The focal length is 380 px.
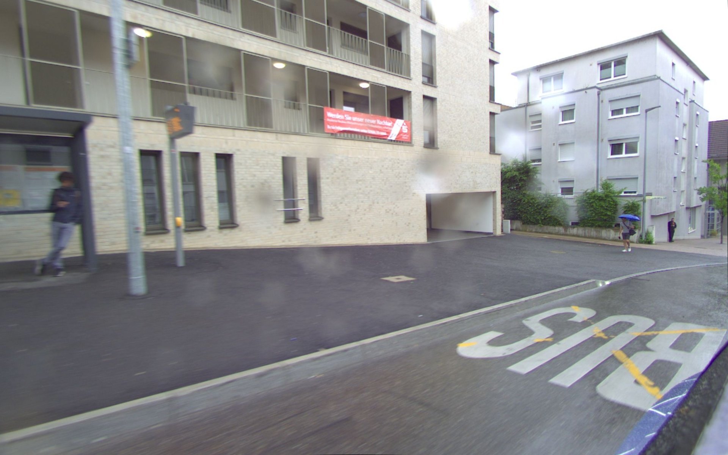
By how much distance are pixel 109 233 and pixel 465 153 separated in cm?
1655

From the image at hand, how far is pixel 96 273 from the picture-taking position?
22.4 feet

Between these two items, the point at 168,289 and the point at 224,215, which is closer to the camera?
the point at 168,289

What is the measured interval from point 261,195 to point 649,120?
27.0m

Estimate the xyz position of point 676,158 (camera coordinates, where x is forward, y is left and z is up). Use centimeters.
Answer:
(2781, -2343, 462)

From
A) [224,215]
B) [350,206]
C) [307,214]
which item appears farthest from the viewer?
[350,206]

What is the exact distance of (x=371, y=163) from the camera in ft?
50.9

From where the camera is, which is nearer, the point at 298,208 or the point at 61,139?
the point at 61,139

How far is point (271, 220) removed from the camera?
1251 centimetres

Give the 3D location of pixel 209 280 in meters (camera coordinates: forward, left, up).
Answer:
(6.83, 2.72, -1.00)

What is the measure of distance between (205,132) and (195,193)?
5.69ft

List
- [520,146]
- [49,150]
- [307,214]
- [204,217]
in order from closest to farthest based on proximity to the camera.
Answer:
[49,150] → [204,217] → [307,214] → [520,146]

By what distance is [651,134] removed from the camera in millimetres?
25487

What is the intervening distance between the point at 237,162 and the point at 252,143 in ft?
2.64

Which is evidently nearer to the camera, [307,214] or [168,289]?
[168,289]

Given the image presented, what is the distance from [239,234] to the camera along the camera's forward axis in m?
11.7

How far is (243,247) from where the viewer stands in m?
11.8

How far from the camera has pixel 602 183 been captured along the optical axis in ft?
91.5

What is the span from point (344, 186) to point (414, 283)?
7198 millimetres

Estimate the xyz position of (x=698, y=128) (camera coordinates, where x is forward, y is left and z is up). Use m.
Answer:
(32.90, -29.70, 7.97)

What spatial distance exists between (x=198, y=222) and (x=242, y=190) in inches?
61.8

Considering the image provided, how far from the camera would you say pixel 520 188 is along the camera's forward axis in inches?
1167

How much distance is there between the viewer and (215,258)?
9074mm
